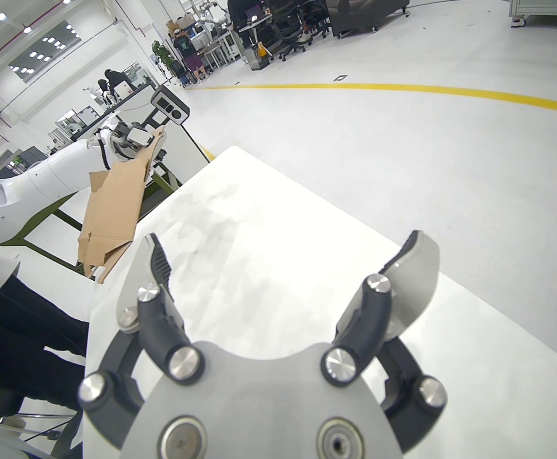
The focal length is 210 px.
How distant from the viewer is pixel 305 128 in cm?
179.7

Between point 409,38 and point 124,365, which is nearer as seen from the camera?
point 124,365

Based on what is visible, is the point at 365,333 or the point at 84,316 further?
the point at 84,316

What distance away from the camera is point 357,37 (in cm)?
283.4

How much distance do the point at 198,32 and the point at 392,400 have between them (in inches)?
235.98

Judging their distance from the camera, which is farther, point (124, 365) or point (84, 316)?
point (84, 316)

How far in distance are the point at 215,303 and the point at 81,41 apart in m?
6.800

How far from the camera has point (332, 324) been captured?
9.93 inches

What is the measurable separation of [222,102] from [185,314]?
3.608 metres

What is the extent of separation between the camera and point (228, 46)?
4.327 meters

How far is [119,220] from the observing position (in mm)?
268

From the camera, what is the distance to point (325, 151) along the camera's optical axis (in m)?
1.502

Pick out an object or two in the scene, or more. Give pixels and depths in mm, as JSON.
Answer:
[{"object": "carton", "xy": [116, 208], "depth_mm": 274}]

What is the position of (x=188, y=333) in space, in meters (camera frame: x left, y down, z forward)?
(0.147, 0.202, 0.334)

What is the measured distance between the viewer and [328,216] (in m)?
0.357

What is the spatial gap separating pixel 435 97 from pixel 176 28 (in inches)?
208.02

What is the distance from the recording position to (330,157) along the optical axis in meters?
1.439

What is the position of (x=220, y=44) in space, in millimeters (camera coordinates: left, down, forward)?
(1193, -3594, 4267)
